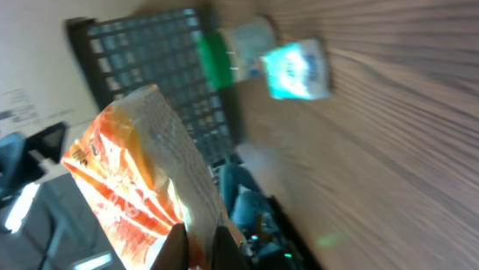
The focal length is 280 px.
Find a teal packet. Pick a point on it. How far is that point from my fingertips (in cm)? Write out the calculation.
Where the fingertips would meet: at (208, 240), depth ≈ 9.5 cm
Teal packet: at (295, 63), depth ≈ 24.4 cm
Forward = object depth - fingertip depth = 24.4 - 9.5 = 14.9 cm
Right of the fingertips ≈ 7.5 cm
Down from the fingertips ≈ -9.8 cm
Total distance = sqrt(forward^2 + right^2 + down^2) = sqrt(14.9^2 + 7.5^2 + (-9.8)^2) = 19.3 cm
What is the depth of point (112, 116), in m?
0.11
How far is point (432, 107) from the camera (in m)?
0.16
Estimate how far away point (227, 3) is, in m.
0.46
